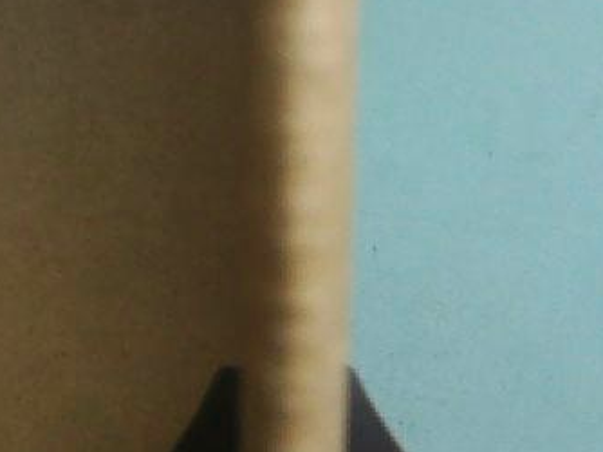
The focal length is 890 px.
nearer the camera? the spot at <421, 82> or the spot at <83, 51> That's the spot at <83, 51>.
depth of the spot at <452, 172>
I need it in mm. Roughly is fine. I'd say 490 millimetres.
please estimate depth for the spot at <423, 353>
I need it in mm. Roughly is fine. That's 453 millimetres.
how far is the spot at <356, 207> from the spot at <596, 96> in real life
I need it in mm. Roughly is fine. 156 millimetres or so.
